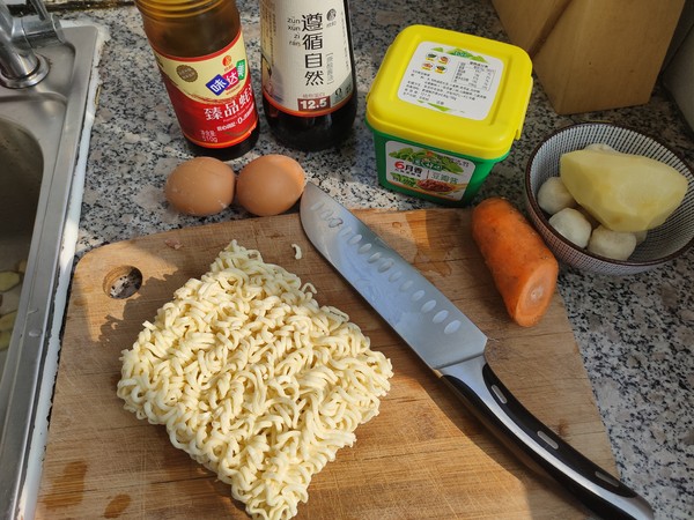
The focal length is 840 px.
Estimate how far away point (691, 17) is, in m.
0.672
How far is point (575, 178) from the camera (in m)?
0.602
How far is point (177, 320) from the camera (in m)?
0.586
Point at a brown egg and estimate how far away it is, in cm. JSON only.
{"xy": [200, 186], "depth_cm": 63.4}
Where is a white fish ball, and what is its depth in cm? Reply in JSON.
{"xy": [612, 243], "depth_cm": 59.7}
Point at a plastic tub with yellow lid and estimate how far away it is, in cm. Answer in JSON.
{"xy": [447, 111], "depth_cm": 60.1}
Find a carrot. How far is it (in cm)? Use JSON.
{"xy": [515, 259], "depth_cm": 60.0}
